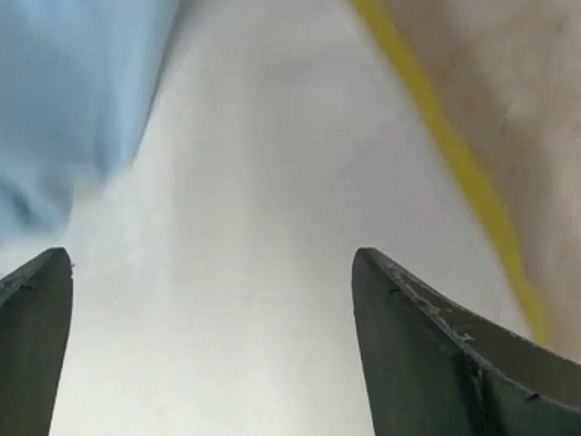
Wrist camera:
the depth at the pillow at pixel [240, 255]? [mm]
about 259 mm
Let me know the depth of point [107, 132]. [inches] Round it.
about 10 in
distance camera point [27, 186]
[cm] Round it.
about 26 cm
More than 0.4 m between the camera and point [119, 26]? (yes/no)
no
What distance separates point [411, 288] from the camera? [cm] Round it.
about 12 cm
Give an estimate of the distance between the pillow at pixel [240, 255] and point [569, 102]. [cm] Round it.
about 14 cm
